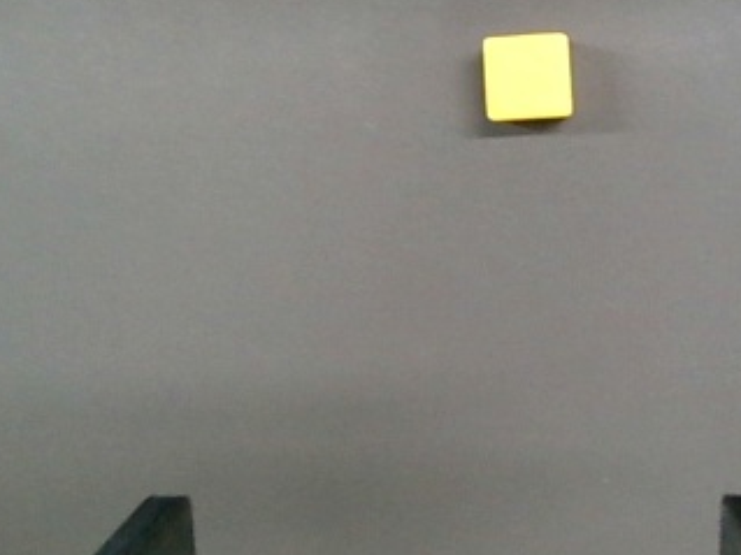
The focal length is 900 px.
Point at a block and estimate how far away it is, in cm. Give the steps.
Location: (526, 68)
Endpoints: (484, 80), (569, 75)
Span in the image = √((569 − 484)² + (80 − 75)²) = 85 px
Real span ≈ 5.1 cm
Distance from the camera = focal length × real span / span in the image = 900 × 5.1 / 85 = 54.0 cm
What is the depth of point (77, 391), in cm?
62.4
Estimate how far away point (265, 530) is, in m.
0.623
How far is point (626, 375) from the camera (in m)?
0.594
